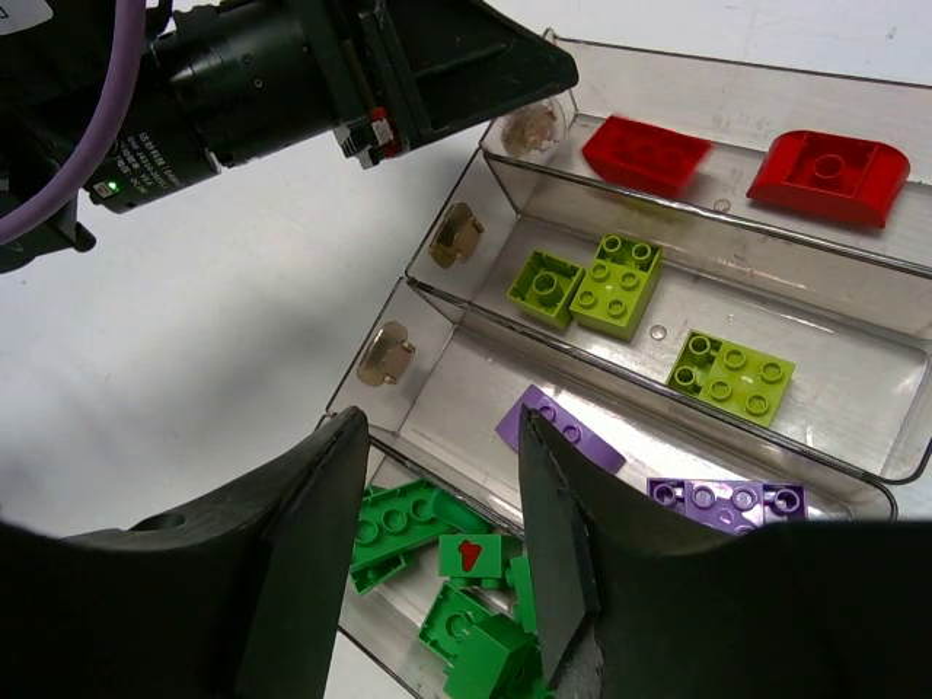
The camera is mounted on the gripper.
(1) A guess about which side of the purple lego at [506, 428] the green lego at [739, 379] is on turned out correct. Which side was guessed, left or right? Return JSON.
Solution: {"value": "right"}
(2) Which edge should a side-to-side scan start from, right or left, if the purple lego at [506, 428] is meant to come ahead of the green lego at [739, 379]? Return JSON.
Solution: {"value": "left"}
